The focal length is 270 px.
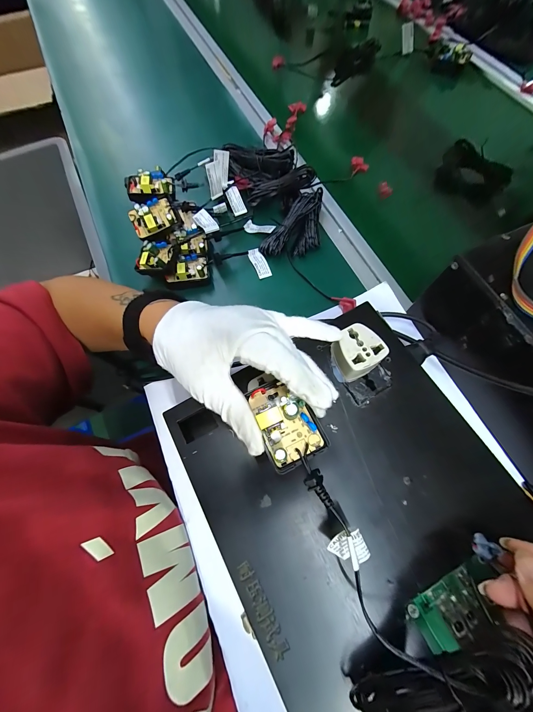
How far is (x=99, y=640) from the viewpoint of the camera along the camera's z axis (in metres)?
0.164

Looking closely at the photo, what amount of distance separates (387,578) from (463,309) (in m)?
0.231

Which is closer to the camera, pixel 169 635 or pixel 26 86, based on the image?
pixel 169 635

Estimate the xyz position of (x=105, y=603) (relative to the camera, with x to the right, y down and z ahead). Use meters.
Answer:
(-0.106, 0.163, 0.178)

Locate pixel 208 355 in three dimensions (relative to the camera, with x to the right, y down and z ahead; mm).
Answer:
(-38, 0, 178)

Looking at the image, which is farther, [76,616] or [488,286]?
[488,286]

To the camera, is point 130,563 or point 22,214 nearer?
point 130,563

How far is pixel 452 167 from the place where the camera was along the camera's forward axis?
0.408 meters

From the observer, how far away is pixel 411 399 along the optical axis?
0.793 ft

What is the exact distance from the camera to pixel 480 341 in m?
0.247

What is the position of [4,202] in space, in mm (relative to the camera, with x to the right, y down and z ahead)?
(-512, -299, 527)

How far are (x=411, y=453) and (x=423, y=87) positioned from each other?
771mm

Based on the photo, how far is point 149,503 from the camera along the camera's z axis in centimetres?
23.2

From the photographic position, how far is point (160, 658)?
0.181 metres

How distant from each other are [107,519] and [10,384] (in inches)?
5.03

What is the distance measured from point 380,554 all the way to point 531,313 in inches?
8.30

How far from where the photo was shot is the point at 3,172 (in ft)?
1.593

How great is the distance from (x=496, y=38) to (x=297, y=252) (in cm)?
61.5

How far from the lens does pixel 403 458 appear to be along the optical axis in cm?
22.5

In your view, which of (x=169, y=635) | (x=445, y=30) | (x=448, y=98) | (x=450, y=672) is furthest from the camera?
(x=448, y=98)

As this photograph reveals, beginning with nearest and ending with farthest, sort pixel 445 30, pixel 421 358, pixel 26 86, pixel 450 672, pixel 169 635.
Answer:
pixel 450 672, pixel 169 635, pixel 421 358, pixel 445 30, pixel 26 86

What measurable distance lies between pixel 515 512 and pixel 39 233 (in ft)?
2.922

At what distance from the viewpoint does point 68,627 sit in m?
0.157
